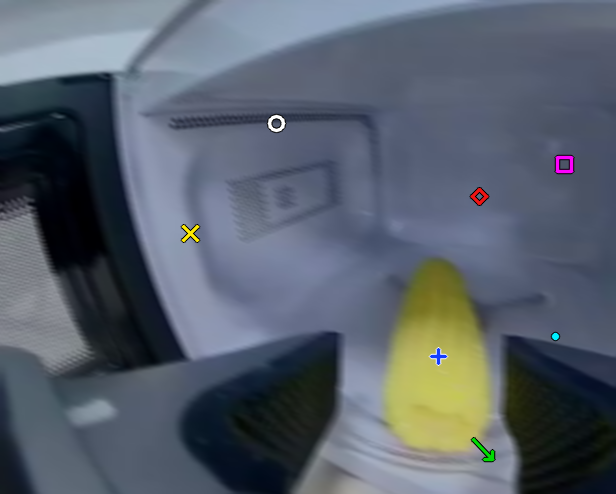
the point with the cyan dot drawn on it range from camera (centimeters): 14.7
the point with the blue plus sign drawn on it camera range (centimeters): 11.4
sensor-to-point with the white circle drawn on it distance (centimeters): 24.6
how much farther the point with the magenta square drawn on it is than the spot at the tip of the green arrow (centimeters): 8.4
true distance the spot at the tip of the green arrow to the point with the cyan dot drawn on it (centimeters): 10.6
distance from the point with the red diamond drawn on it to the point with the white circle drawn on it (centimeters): 23.5
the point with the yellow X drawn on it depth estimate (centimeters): 20.6
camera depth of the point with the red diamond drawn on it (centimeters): 27.9
